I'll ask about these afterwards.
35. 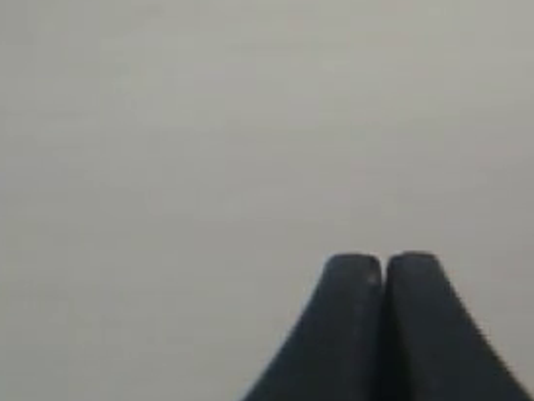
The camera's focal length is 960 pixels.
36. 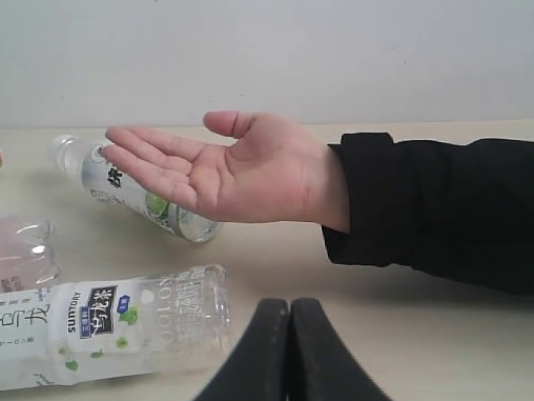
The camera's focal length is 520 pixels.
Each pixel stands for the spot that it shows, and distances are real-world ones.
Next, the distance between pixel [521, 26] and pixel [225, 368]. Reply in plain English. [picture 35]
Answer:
About 29.3 cm apart.
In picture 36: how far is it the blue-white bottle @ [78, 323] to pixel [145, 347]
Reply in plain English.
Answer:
That's roughly 4.3 cm.
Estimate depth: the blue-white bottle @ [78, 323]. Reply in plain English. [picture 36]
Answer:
Looks like 32.0 cm.
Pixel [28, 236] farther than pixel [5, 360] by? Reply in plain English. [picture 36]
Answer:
Looks like 14.8 cm.
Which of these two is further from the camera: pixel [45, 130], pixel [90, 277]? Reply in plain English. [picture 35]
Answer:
Looks like pixel [45, 130].
